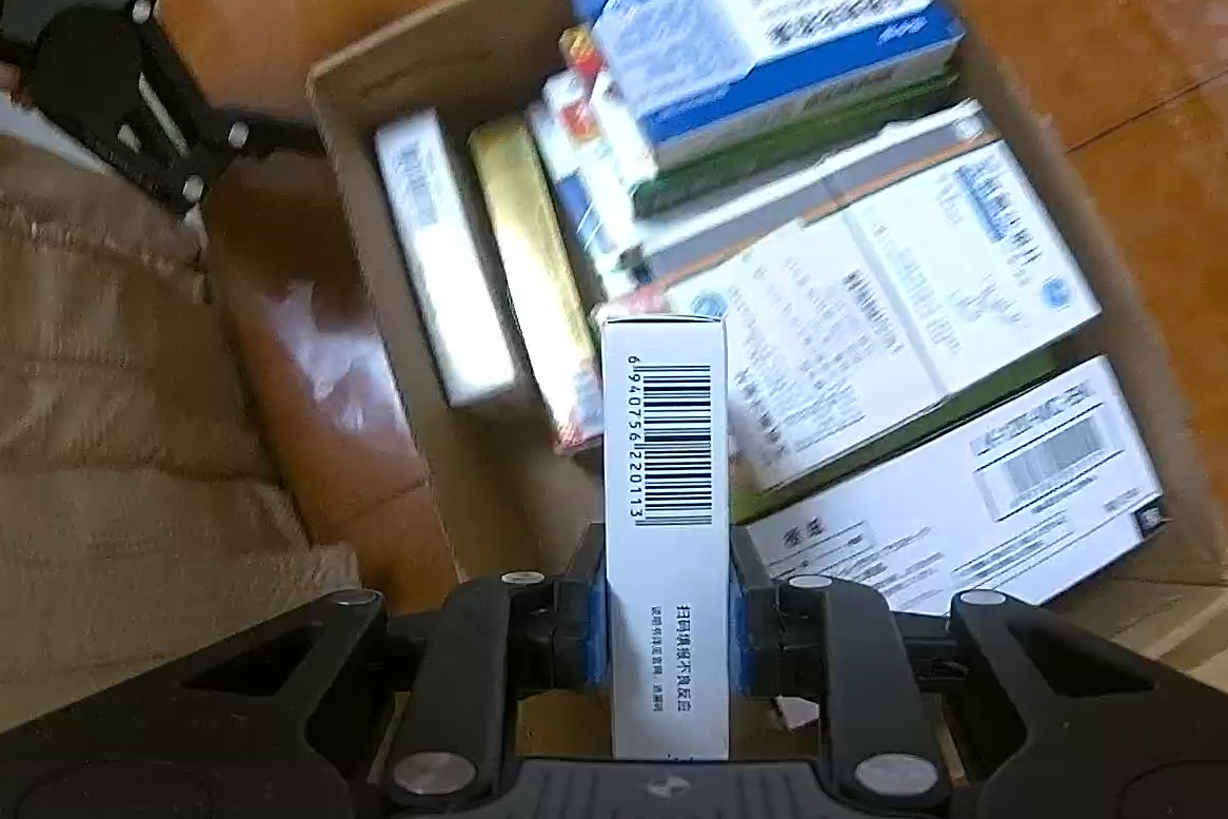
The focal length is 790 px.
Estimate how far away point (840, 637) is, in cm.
7.8
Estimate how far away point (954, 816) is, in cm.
5.1
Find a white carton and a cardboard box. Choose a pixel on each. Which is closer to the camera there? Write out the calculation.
White carton: at (661, 366), depth ≈ 11.3 cm
Cardboard box: at (1159, 585), depth ≈ 19.7 cm
Depths: 11.3 < 19.7
Closer to the camera: white carton
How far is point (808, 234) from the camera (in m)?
0.209
